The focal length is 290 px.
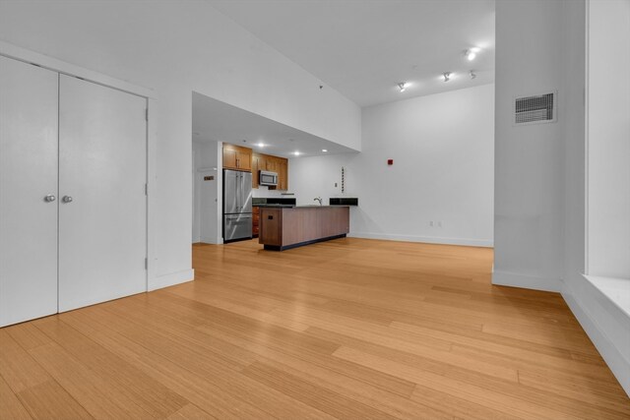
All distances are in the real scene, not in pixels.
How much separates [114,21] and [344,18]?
8.55 feet

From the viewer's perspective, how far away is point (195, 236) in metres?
6.54

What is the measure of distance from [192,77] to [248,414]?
3.28 m

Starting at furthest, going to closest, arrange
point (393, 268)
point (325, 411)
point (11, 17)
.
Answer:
1. point (393, 268)
2. point (11, 17)
3. point (325, 411)

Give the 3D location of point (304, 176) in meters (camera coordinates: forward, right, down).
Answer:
(8.44, -0.30, -0.98)

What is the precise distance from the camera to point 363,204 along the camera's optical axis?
7.45 metres

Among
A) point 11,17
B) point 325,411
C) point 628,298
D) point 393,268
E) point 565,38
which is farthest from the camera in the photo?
point 393,268

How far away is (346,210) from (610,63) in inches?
229

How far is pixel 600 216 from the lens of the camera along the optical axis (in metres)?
1.98

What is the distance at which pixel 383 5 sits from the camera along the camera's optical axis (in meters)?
3.53

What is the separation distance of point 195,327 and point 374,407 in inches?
53.1

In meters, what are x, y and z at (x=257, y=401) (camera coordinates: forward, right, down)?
(1.24, -0.25, 0.83)

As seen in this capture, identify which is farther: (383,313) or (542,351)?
(383,313)

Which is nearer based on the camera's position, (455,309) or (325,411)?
(325,411)

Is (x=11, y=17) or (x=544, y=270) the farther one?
(x=544, y=270)

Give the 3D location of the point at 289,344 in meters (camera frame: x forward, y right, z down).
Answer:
(1.76, -0.15, 0.82)

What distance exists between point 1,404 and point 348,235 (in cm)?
683

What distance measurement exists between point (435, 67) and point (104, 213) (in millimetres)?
5387

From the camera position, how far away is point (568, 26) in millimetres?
2656

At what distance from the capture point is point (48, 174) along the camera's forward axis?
2197 millimetres

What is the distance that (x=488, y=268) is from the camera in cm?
403

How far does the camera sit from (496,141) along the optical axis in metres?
3.19

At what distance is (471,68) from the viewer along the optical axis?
16.8 ft
